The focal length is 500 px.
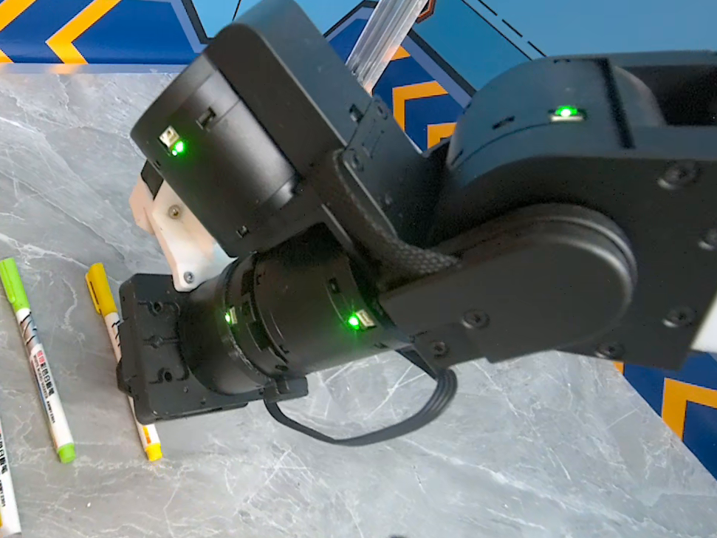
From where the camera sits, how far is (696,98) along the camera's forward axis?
0.587ft

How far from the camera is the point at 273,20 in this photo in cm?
15.0

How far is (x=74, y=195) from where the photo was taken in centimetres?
36.4

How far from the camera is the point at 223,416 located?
32.8 centimetres

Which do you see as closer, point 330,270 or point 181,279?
point 330,270

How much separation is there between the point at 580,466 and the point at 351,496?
0.246m

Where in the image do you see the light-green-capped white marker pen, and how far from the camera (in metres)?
(34, 358), 0.265 metres

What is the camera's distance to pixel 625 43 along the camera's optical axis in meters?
0.651

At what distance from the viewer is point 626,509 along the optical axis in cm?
50.6

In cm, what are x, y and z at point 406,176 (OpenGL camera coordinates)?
(1.3, 2.9, -17.6)

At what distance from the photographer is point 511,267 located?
5.73 inches

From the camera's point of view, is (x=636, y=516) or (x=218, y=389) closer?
(x=218, y=389)

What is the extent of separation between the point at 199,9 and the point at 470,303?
1.801 ft

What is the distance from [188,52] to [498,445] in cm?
52.4

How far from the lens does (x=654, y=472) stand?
0.560 metres

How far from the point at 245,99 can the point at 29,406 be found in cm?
22.8

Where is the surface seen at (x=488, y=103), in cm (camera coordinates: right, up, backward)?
(3.8, 5.0, -18.1)

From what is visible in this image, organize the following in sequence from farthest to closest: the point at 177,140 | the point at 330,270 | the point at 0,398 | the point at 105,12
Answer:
the point at 105,12 → the point at 0,398 → the point at 330,270 → the point at 177,140
